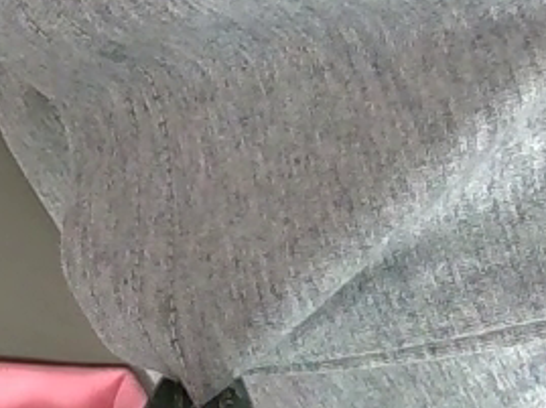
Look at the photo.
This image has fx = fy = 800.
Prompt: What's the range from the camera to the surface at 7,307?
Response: around 20.4 cm

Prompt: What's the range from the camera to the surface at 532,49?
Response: around 14.7 cm

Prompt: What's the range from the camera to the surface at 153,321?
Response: around 14.9 cm

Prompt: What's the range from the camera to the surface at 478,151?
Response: around 15.4 cm

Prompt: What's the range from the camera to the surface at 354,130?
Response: around 15.4 cm

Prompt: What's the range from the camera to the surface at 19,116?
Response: around 16.8 cm

